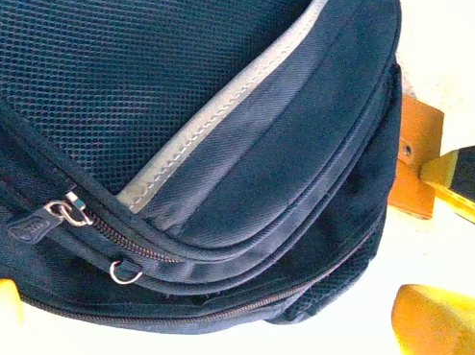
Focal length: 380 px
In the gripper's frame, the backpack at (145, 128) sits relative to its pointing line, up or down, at 2 cm up.
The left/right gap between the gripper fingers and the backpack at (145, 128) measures 2 cm left.
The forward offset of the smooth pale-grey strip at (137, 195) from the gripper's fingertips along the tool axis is 4 cm.
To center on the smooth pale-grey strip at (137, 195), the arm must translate left.
